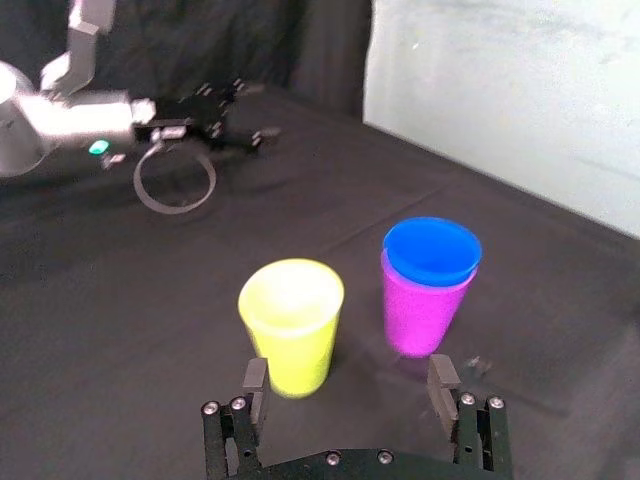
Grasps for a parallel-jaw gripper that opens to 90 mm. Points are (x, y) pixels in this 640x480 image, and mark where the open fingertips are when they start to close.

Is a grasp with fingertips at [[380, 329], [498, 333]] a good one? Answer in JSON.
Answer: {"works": false, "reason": "misses"}

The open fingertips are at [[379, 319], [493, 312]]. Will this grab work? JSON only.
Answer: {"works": false, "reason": "slips"}

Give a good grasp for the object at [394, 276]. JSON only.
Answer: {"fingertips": [[367, 263], [486, 290]]}

